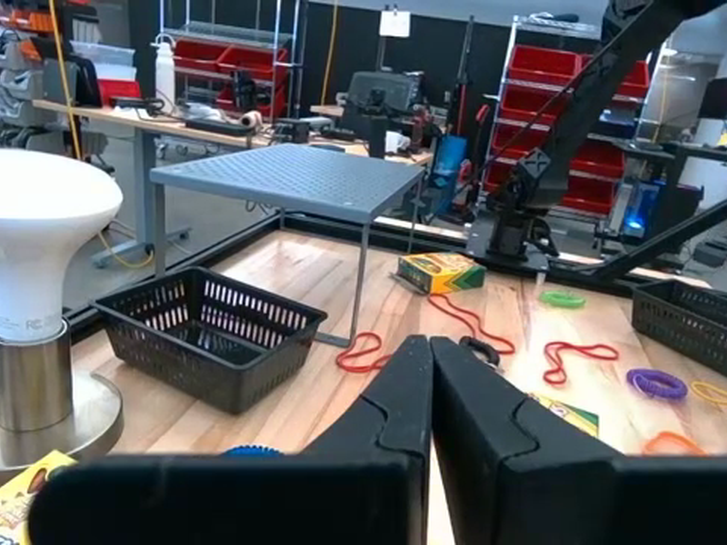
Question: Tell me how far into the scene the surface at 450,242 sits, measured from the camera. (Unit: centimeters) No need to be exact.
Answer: 79

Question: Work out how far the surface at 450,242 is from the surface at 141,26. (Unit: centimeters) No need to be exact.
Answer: 479

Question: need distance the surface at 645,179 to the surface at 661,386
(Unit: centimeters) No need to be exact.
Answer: 361

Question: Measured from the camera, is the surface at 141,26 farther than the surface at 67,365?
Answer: yes

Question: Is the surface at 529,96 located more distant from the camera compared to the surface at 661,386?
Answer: yes

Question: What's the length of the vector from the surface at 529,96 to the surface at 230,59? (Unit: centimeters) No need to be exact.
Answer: 234

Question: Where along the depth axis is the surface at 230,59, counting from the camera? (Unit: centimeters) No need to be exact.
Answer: 396

